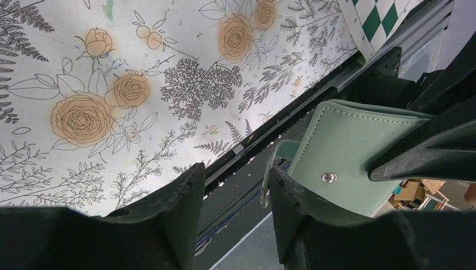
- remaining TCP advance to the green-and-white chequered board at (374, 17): 27.6 centimetres
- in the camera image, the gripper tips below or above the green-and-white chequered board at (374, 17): below
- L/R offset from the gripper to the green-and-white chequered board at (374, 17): 19.8 centimetres right
